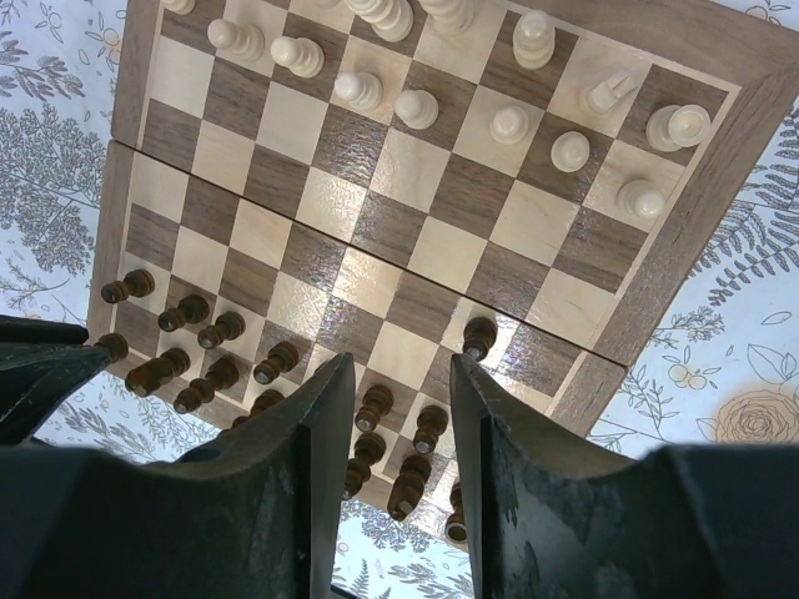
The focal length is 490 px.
<question>For a grab at the centre of this view, which way would the grab be too far relative to the dark pawn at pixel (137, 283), left or right?</question>
<answer>right</answer>
<question>The dark pawn gets reached by a sideways scan starting at the image centre if the scan goes which way, left or right?</question>
<answer>left</answer>
